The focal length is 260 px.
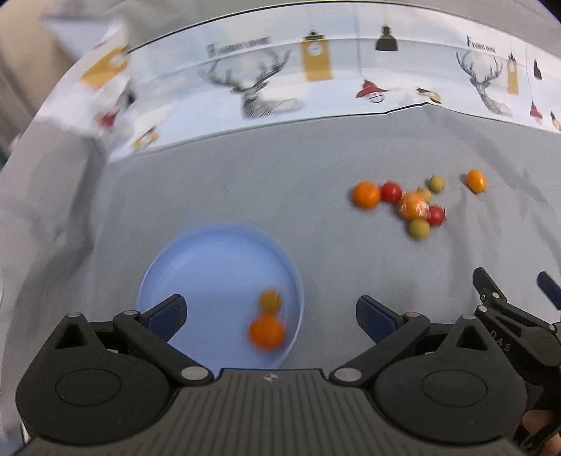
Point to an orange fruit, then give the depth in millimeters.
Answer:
(267, 332), 248 millimeters

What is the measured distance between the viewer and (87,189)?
0.355 m

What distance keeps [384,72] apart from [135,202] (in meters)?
0.578

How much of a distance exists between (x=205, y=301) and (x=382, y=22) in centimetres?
61.7

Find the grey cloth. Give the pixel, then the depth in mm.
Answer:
[281,182], 377 mm

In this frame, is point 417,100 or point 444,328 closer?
point 444,328

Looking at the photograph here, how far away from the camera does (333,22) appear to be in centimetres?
39.1

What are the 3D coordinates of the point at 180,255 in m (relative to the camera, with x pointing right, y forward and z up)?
(-0.119, 0.317, -0.027)

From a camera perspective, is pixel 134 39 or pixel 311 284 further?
pixel 134 39

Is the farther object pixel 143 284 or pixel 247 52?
pixel 247 52

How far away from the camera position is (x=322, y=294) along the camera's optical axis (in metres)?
0.291

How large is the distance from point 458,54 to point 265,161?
56.5cm

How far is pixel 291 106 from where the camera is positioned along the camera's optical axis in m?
0.464

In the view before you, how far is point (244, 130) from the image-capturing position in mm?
446

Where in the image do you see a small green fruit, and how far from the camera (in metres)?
(270,299), 0.271 metres

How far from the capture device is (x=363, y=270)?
0.298 meters

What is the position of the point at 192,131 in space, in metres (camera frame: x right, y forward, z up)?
(-0.156, 0.461, 0.199)

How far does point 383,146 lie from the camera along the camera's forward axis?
0.389 metres

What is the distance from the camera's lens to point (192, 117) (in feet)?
1.578

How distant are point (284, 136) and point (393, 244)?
9.98 inches

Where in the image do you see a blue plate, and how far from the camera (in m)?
(182, 267), 0.314 m
